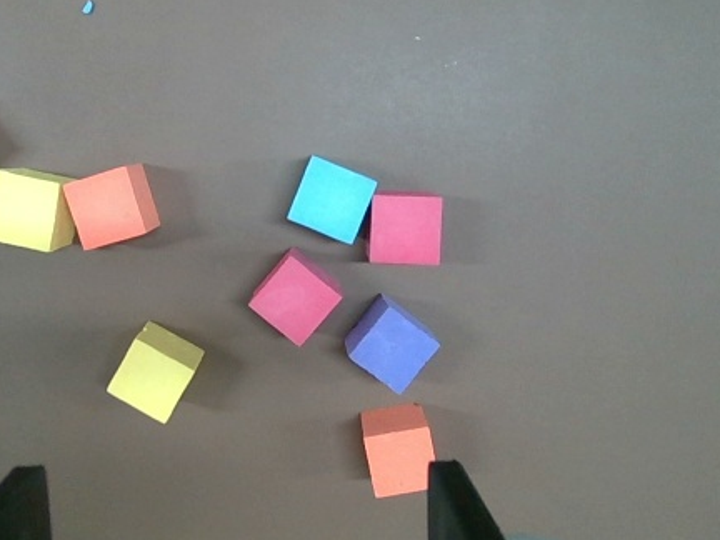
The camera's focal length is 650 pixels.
Moving the skewed yellow block at (157, 367) toward the pink block at (295, 299): is that a move to the left or to the right in this view?

right

Seen in the photo, is the pink block at (295, 299) positioned left or right of the orange block at (114, 207)?

right

In image coordinates, must the pink block at (295, 299) move up or down to reach the orange block at (114, 207)?

up

When the orange block at (114, 207) is moved to the skewed yellow block at (157, 367), is the motion up or down in the image?

down

Does the pink block at (295, 299) measure under 3cm across? Write 1 for yes and 0 for no.

0

